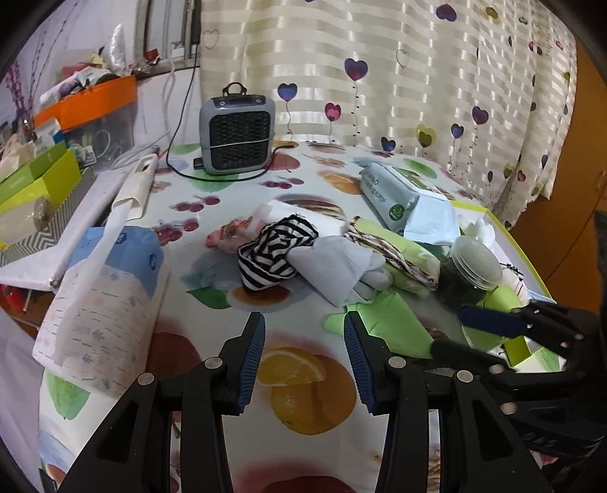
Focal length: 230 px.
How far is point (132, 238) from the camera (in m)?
0.152
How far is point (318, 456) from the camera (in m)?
0.120
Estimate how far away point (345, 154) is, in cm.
49.7
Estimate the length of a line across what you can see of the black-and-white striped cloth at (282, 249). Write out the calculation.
Actual span ≈ 8.8 cm
Endpoints: (239, 269), (318, 233)
Span in the image = sqrt((318 - 239)^2 + (269 - 233)^2) = 87 px
